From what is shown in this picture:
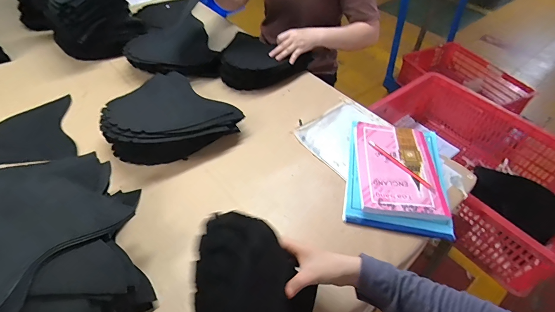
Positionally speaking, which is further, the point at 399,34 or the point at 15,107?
the point at 399,34

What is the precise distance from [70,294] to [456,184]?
2.407ft

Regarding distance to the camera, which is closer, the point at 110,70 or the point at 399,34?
the point at 110,70

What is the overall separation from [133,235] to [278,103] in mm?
501

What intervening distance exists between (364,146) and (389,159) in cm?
6.3

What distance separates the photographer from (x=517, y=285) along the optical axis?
0.764m

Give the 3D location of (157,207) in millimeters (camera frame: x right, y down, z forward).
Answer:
(-245, 105, 639)

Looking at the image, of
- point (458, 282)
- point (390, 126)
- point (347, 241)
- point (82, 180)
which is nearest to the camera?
point (82, 180)

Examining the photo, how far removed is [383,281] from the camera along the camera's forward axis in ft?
1.438

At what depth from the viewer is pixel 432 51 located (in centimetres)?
200.9

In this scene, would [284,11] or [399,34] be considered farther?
[399,34]

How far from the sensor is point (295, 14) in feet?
3.439

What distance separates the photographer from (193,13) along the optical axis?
1160 mm

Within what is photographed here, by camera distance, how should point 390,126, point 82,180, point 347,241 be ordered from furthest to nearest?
1. point 390,126
2. point 347,241
3. point 82,180

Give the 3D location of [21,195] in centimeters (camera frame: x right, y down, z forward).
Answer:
(-38.4, 6.0, 47.0)

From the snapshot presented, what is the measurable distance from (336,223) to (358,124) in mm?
270

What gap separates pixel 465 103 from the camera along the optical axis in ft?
3.536

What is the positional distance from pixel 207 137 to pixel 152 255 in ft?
0.936

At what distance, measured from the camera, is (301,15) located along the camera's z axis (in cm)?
104.6

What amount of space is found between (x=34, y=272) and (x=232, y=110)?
48.0 cm

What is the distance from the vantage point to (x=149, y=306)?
0.508m

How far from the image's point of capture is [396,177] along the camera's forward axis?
666mm

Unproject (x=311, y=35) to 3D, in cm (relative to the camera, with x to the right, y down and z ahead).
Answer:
(10.0, -35.3, 91.8)
